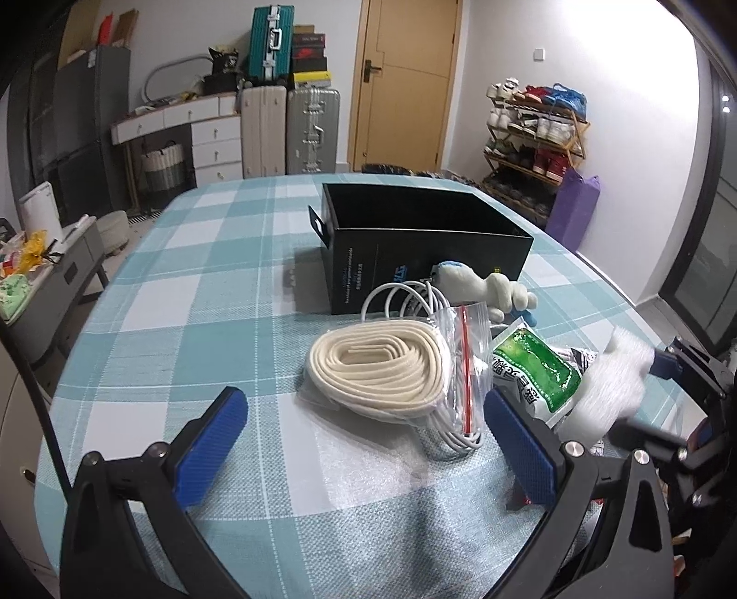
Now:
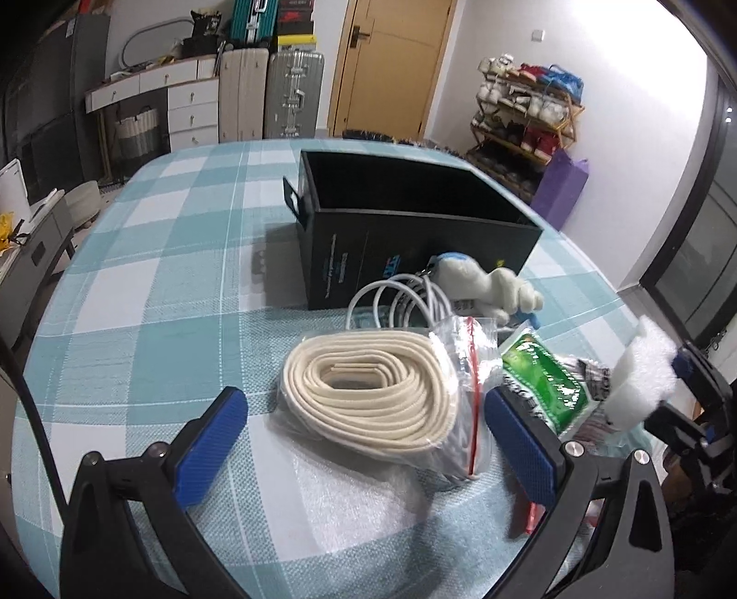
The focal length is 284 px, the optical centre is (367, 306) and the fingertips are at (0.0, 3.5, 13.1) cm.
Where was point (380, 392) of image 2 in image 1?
[387, 364]
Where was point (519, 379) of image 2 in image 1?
[512, 363]
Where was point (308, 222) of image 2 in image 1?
[330, 241]
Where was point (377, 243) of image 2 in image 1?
[386, 255]
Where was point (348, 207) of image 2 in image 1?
[362, 226]
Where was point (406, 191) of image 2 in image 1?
[415, 216]
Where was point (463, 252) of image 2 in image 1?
[459, 260]
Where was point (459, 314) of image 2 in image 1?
[454, 307]
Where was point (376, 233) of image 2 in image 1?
[385, 247]
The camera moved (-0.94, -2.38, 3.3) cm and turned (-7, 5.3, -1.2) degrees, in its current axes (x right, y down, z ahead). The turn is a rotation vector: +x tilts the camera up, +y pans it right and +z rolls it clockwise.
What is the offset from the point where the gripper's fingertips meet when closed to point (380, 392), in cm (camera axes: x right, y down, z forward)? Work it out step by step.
Match in image 1: (387, 364)
Lens distortion: small
Corrected for the turn = (387, 364) rotated by (7, -5.3, 1.2) degrees = (360, 329)
Shift in y = 329 − 392 = -63 px
Pixels from centre = 329 − 306 = 23 px
Depth = (focal length × move down − pixels from centre × move ahead) ÷ shift = (284 × (-2.38) − 23 × 3.3) ÷ (-63) = (-675.92 − 75.9) ÷ (-63) = -751.82 ÷ (-63) = 11.9 cm
Right of the camera = (x − centre x) × depth ÷ focal length = (380 − 367) × 11.9 ÷ 284 = 0.5 cm
Down from the camera = (y − centre y) × depth ÷ focal length = (392 − 306) × 11.9 ÷ 284 = 3.6 cm
Offset = (right, down, depth) − fingertips = (0.5, 3.6, 11.9) − (0.0, 3.5, 13.1) = (0.5, 0.1, -1.2) cm
Is that point where the fingertips would close? yes
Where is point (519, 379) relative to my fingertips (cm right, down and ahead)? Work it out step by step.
Match in image 1: (512, 363)
Lens distortion: large, but it mostly cancels out here
Corrected for the turn = (512, 363) rotated by (7, -5.3, 1.2) degrees = (477, 329)
Shift in y = 329 − 379 = -50 px
Pixels from centre = 329 − 306 = 23 px
Depth = (focal length × move down − pixels from centre × move ahead) ÷ shift = (284 × (-2.38) − 23 × 3.3) ÷ (-50) = (-675.92 − 75.9) ÷ (-50) = -751.82 ÷ (-50) = 15.0 cm
Right of the camera ≈ 9.2 cm
Down from the camera ≈ 4.4 cm
Offset = (right, down, depth) − fingertips = (9.2, 4.4, 15.0) − (0.0, 3.5, 13.1) = (9.2, 0.9, 1.9) cm
Is that point where the fingertips would close? no
